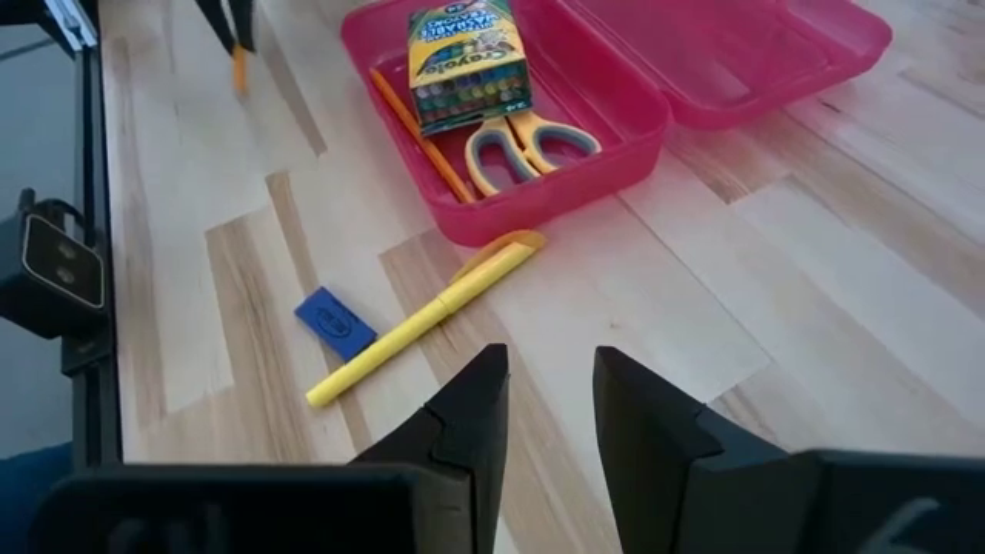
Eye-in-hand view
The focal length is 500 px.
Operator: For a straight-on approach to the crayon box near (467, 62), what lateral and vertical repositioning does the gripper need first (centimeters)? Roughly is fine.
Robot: 3 cm to the left; 7 cm up
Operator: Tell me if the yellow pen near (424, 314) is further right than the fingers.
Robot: nope
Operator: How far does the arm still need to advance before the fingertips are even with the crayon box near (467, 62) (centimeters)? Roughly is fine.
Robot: 23 cm
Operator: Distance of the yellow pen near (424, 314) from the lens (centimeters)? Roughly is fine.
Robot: 24 cm
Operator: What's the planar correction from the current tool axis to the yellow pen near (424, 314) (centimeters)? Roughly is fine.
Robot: 5 cm to the left; 4 cm down
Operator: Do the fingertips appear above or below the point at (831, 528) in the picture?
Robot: above
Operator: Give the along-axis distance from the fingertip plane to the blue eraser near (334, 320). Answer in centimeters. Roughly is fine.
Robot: 13 cm
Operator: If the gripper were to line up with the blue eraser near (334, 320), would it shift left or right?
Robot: left
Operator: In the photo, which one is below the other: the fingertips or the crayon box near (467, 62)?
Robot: the fingertips
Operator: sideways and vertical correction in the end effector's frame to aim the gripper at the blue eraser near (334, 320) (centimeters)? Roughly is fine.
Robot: 9 cm to the left; 5 cm down
